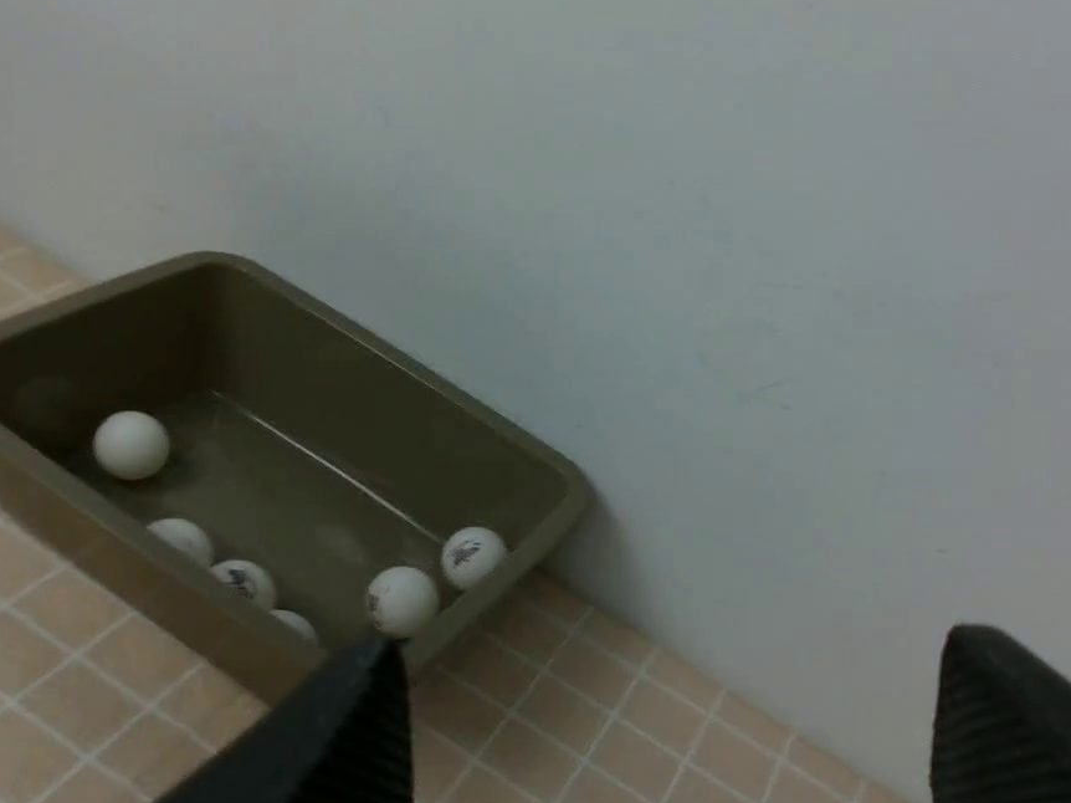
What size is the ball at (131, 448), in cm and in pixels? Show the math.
Actual span ≈ 3.9 cm
Endpoints: (131, 412), (131, 479)
Span in the image = 479 − 412 = 67 px
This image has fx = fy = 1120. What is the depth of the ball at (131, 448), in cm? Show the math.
Depth = focal length × actual span ÷ span in the image = 1120 × 3.9 ÷ 67 = 65.2 cm
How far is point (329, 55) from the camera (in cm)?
63.5
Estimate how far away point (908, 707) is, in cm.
65.1
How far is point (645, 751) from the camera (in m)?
0.639
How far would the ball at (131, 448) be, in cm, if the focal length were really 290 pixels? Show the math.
Depth = focal length × actual span ÷ span in the image = 290 × 3.9 ÷ 67 = 16.9 cm
